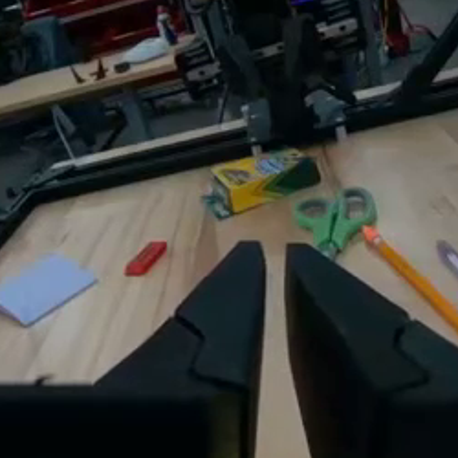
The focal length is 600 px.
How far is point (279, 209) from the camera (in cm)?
59.7
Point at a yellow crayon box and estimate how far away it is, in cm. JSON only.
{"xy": [262, 180], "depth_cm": 62.0}
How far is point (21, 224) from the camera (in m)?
0.766
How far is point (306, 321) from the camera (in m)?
0.088
